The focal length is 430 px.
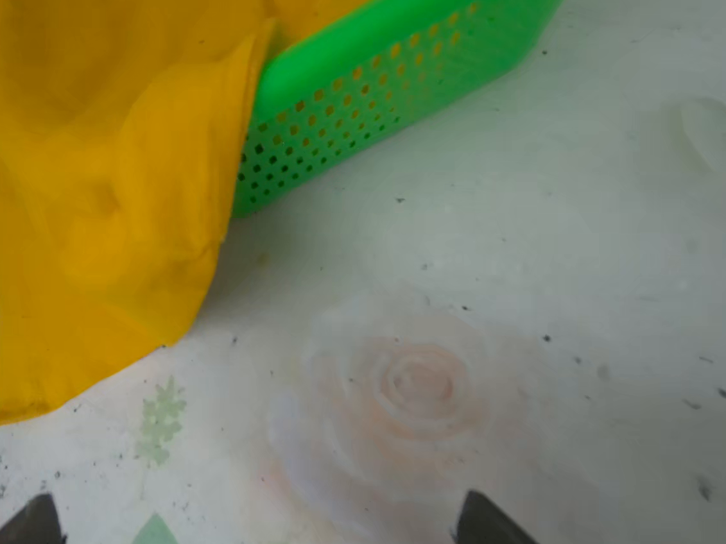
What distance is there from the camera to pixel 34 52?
134 mm

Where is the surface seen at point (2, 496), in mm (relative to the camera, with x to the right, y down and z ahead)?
(-163, 96, 164)

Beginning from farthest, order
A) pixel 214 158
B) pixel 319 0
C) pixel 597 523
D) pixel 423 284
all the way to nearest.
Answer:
pixel 319 0 > pixel 423 284 > pixel 597 523 > pixel 214 158

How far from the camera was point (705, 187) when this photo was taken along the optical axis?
20.3 cm

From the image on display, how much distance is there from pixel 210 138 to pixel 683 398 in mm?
173

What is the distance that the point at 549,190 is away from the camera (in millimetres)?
206

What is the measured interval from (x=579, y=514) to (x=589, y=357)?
5.0 cm

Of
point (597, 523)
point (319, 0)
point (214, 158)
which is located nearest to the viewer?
point (214, 158)

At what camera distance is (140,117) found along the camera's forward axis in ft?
0.34

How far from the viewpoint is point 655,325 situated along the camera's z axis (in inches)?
7.23

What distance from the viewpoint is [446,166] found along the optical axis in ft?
0.70

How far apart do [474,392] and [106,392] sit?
15.9 cm

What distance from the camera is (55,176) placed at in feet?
0.36

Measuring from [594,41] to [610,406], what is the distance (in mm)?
158

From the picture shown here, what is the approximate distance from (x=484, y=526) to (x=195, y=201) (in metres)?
0.09

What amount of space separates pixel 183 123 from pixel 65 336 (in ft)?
0.49

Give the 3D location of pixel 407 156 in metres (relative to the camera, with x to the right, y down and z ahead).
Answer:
(0.019, -0.052, 0.218)

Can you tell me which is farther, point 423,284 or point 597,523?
point 423,284

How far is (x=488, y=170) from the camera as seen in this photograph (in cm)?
21.2

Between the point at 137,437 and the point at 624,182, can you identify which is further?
the point at 624,182

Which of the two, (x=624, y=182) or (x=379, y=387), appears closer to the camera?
(x=379, y=387)

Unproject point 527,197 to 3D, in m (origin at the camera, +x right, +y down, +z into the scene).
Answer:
(0.066, -0.029, 0.206)

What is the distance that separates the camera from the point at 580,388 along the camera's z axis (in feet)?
0.58
